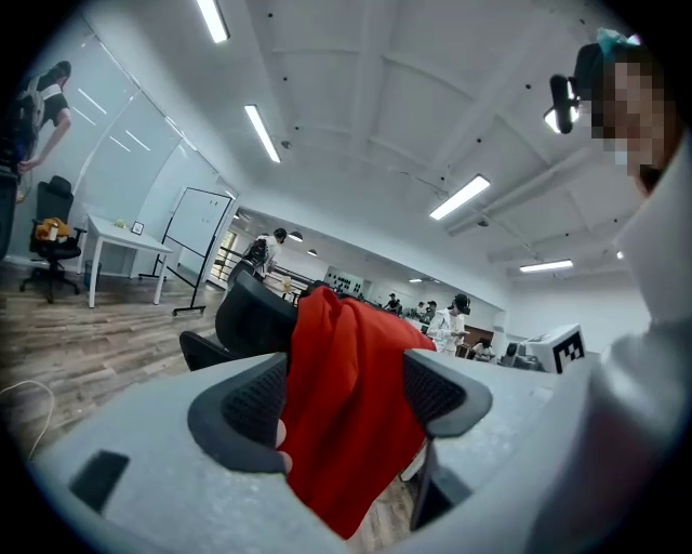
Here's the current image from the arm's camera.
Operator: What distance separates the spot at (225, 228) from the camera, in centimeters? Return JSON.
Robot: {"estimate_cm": 375.3}
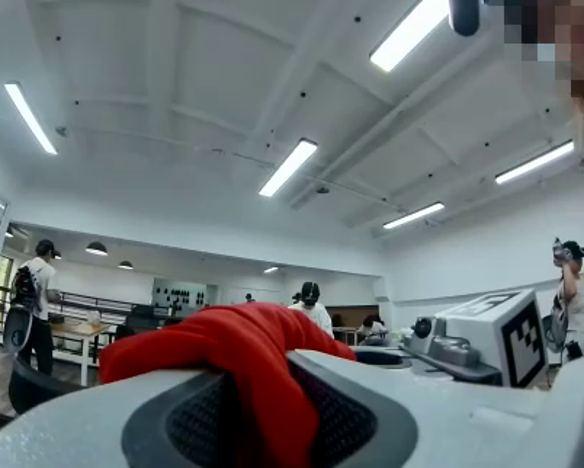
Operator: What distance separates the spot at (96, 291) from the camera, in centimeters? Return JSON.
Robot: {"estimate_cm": 511.1}
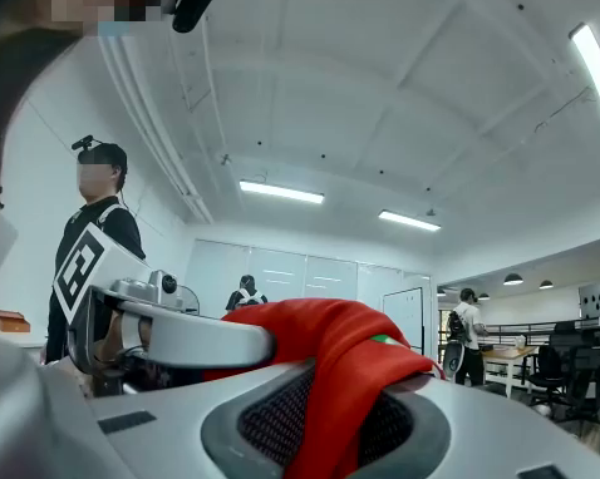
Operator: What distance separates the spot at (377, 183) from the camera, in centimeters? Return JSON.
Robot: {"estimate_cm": 339.8}
